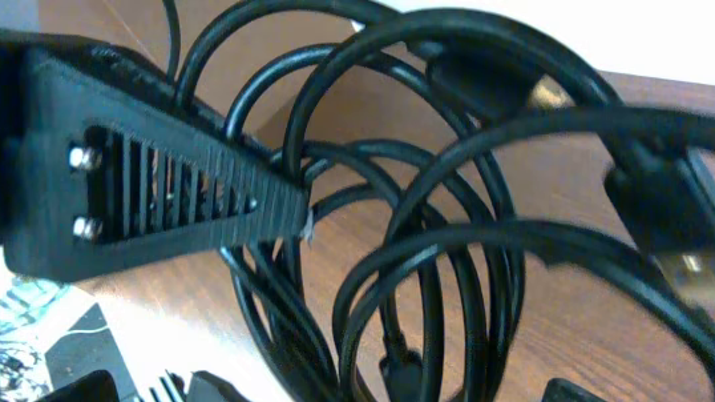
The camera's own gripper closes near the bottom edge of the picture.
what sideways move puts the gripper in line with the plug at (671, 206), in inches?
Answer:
right by 2.5
